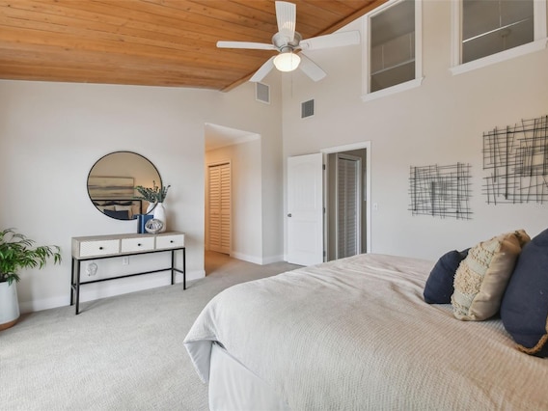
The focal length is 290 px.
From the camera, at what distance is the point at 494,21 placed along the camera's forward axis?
11.8ft

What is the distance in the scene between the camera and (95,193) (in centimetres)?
334

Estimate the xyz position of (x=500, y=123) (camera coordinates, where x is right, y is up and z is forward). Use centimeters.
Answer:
(250, 90, 331)

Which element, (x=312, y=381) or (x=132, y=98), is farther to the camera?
(x=132, y=98)

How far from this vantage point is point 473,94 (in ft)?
11.5

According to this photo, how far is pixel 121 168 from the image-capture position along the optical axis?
3.52m

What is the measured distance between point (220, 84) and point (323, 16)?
1.80m

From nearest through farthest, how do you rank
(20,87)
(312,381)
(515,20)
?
(312,381) < (20,87) < (515,20)

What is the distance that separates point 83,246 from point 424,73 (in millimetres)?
4591

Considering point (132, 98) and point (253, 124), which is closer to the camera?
point (132, 98)

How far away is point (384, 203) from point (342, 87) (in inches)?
78.3

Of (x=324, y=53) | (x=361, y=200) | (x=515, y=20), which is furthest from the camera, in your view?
(x=361, y=200)

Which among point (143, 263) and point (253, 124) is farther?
point (253, 124)

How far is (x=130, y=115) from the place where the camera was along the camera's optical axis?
3.59 meters

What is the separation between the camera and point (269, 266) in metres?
5.08

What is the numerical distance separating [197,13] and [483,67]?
322 centimetres

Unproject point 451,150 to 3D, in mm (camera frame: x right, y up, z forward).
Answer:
(2168, 671, 3649)

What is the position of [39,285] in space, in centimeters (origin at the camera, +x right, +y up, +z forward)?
(-256, -87, 302)

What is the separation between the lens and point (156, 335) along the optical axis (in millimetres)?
2473

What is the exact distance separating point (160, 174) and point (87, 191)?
90 cm

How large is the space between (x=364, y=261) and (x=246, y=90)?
3718 millimetres

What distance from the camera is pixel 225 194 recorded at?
20.1 ft

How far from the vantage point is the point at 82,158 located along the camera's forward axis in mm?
3254
